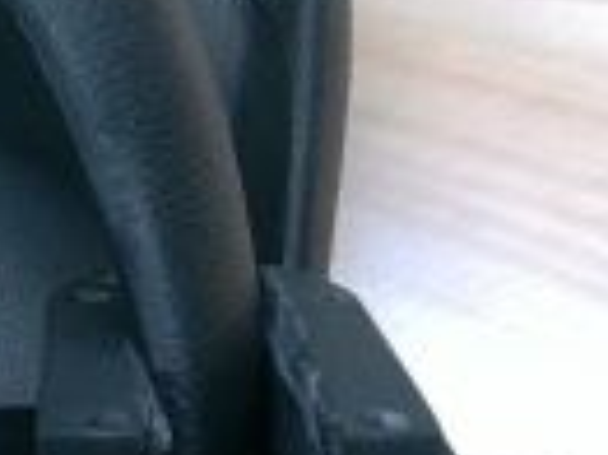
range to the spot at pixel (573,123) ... 7 inches
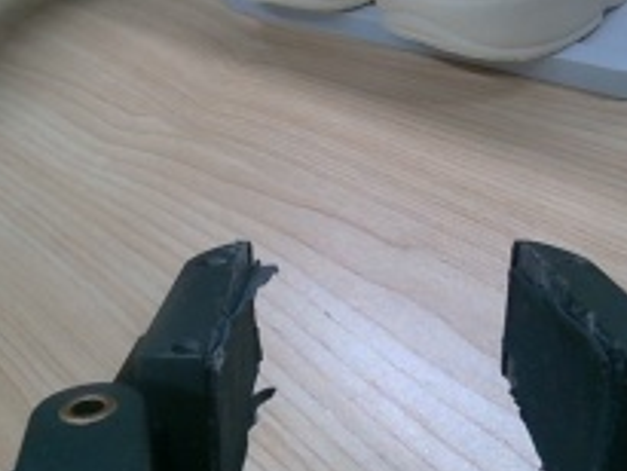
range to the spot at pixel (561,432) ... 3 inches
